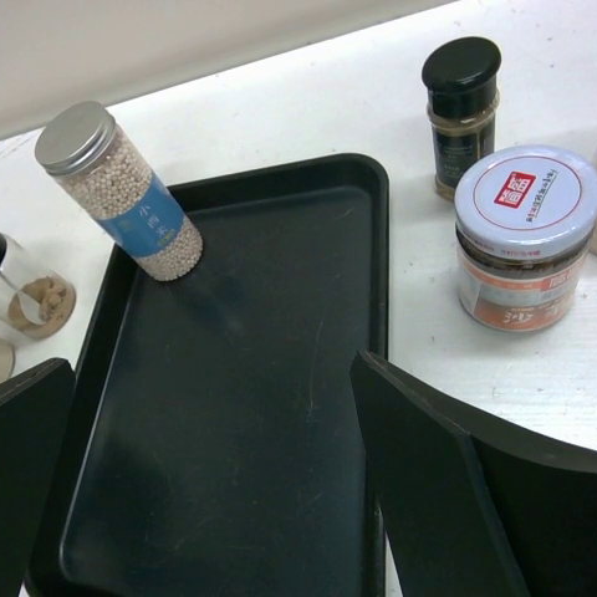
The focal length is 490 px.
sideways move to the white-lidded jar @ (527,202) - 146 mm to the right
the tray @ (213,479) distance (gripper tips) - 201 mm
required lateral move for the dark bottle @ (458,74) - right
gripper approach offset of the white-lidded jar @ (527,202) - 100 mm
forward distance from the gripper tips along the tool axis to the dark bottle @ (458,74) - 191 mm
